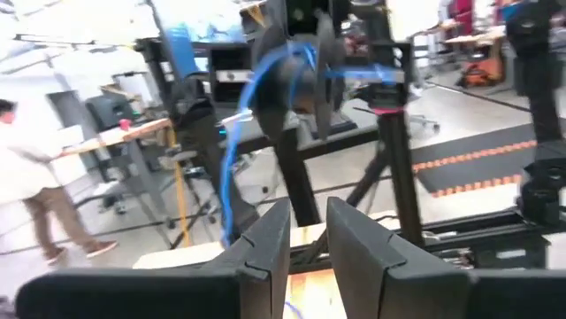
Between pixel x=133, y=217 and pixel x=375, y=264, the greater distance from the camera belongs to pixel x=133, y=217.
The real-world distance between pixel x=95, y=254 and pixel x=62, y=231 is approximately 0.80 m.
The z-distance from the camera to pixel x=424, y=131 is 3.28 m.
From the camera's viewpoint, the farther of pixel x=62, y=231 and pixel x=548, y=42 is pixel x=62, y=231.
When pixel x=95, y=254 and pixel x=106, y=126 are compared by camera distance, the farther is pixel x=106, y=126.
